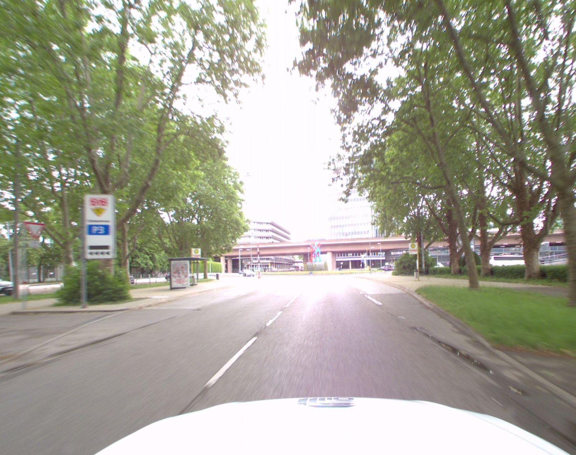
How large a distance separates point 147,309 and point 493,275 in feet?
90.6

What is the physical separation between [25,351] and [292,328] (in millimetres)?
5710

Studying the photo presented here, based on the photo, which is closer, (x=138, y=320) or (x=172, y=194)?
(x=138, y=320)

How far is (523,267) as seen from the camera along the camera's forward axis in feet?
80.5

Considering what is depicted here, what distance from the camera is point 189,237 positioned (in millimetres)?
45529

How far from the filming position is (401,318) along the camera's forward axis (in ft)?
32.8

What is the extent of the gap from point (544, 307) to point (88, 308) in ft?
54.6

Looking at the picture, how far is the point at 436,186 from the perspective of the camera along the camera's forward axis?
58.7 ft

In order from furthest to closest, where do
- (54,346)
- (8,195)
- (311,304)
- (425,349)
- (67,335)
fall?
(8,195)
(311,304)
(67,335)
(54,346)
(425,349)

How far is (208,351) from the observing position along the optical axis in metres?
6.54

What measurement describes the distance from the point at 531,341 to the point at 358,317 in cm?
528

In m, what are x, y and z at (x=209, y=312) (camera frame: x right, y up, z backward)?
(-2.94, -3.24, -13.35)

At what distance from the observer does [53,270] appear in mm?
57803

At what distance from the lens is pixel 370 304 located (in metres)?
14.3

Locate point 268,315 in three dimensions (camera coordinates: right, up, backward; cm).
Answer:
(-61, -284, -1117)

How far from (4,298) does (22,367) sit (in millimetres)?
20168

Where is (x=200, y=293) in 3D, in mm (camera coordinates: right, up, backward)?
(-5963, -4579, -24580)

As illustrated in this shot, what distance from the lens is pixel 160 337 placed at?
833 centimetres

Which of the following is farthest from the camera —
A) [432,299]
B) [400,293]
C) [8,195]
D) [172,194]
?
[172,194]

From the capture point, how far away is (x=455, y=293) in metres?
13.9

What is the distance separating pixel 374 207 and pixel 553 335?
51.4 metres

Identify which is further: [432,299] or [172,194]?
[172,194]
